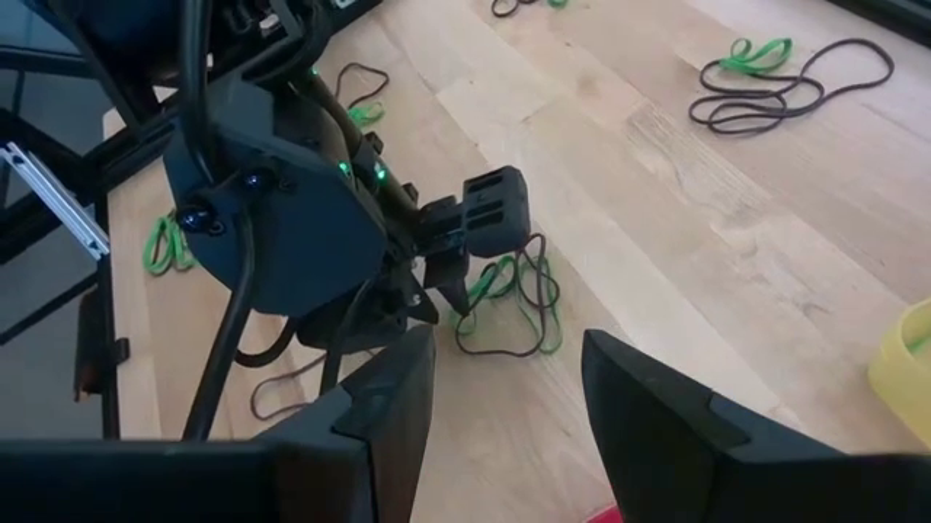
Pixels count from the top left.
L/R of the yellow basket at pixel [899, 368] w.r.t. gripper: right
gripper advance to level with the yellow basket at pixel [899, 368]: 9.6 centimetres
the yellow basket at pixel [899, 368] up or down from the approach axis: down
